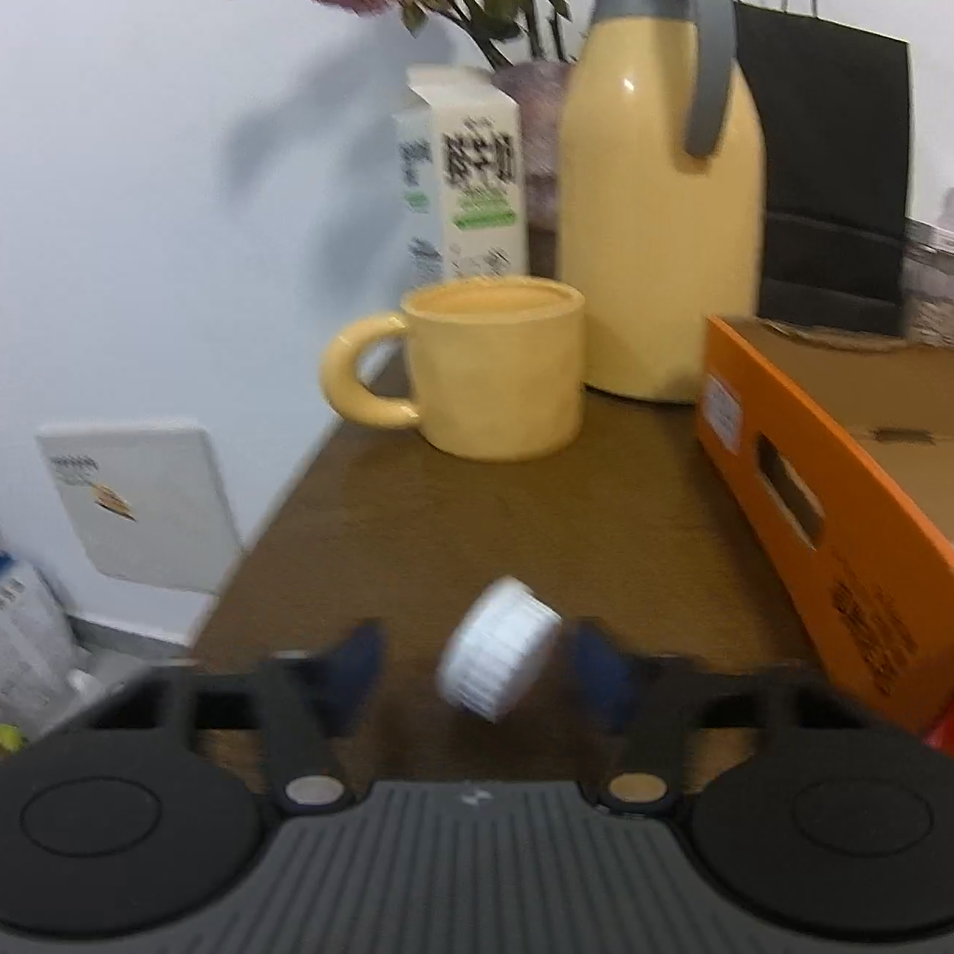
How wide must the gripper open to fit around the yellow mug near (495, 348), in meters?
Around 0.138 meters
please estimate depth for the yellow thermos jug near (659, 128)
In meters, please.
Around 0.239 meters
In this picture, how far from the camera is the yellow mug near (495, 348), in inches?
Around 9.9 inches
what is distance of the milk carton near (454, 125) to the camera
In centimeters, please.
Around 32.4 centimeters
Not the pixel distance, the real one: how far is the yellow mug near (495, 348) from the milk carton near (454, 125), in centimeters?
Around 20.5 centimeters
